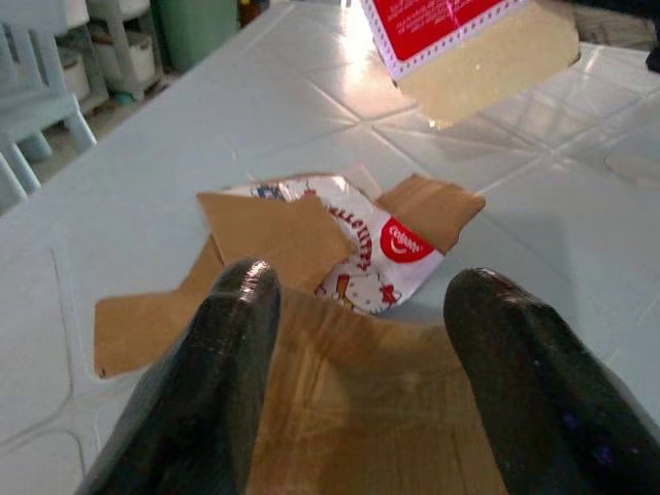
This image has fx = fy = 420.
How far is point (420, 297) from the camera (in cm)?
19.0
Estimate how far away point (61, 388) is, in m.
0.144
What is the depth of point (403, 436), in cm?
12.9
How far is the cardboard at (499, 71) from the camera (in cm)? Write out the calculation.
True size: about 3.2 cm
Edge pixels: (478, 35), (514, 95)
Size in the image = sqrt((514 - 478)^2 + (95 - 35)^2) = 70 px
Depth = focal length * true size / size in the image = 420 * 3.2 / 70 = 19.2 cm
